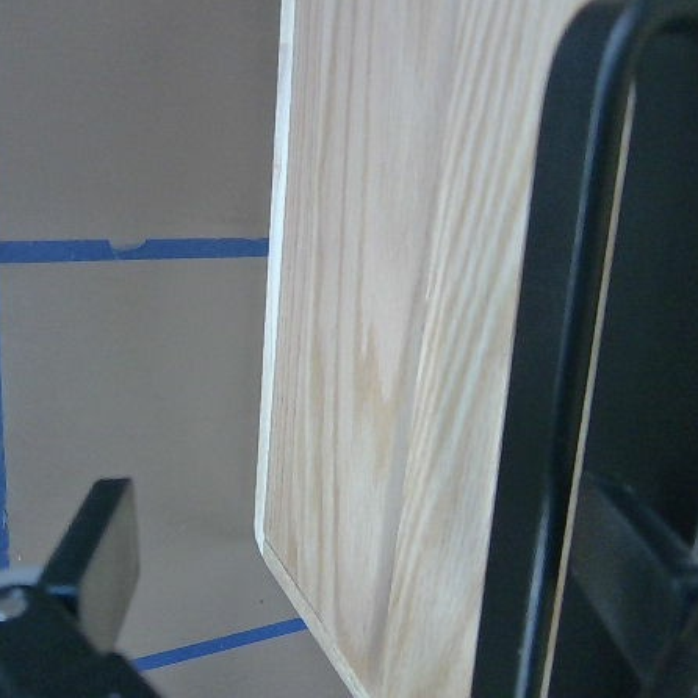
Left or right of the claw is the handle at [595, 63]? right
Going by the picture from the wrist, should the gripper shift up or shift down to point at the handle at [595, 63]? up
